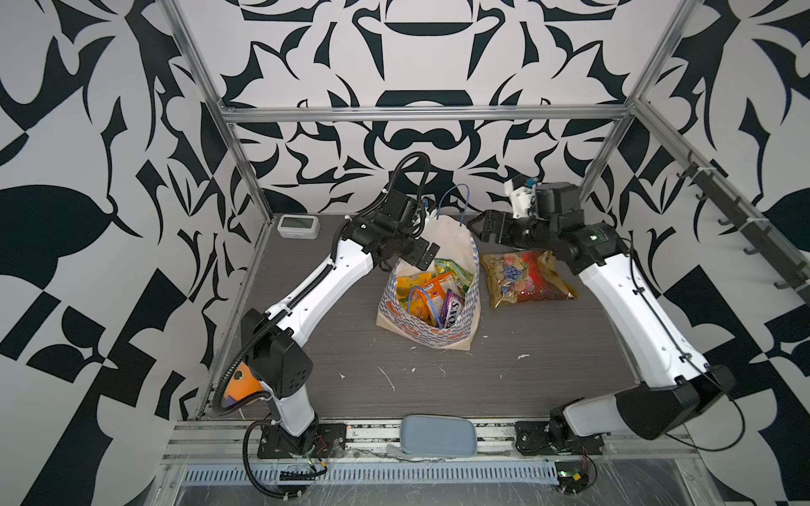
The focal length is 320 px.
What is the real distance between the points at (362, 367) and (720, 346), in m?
0.824
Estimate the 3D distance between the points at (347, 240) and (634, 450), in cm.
81.2
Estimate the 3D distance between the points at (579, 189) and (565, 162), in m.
0.674
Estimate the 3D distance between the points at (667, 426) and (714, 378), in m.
0.084
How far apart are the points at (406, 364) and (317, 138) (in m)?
0.745
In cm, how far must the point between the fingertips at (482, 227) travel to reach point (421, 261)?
16.2
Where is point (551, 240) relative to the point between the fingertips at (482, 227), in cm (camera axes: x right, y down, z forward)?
6.8, 3.5, -19.9
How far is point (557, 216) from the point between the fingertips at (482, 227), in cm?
21.9
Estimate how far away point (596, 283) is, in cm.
48.1
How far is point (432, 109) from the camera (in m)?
0.948
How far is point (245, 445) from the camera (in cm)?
70.2
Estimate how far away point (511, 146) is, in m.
1.062
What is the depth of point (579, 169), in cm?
113.2
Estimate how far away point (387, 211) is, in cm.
60.5
